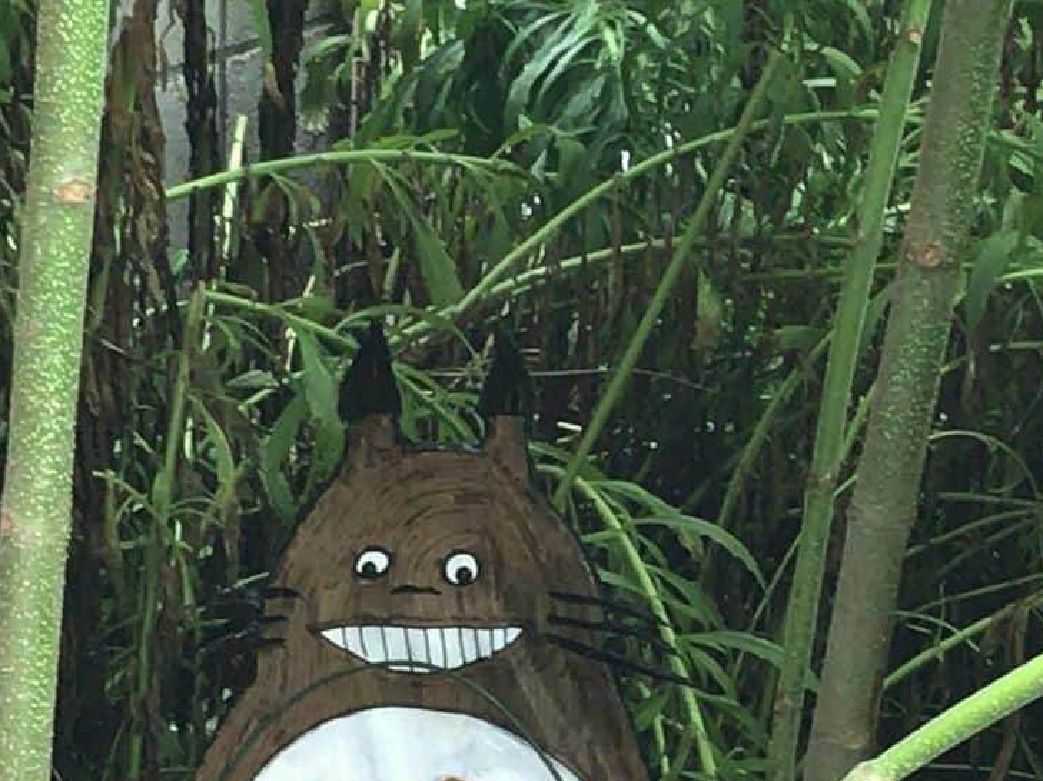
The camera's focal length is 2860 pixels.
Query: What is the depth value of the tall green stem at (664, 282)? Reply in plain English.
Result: The tall green stem at (664, 282) appears at a camera distance of 6.4ft.
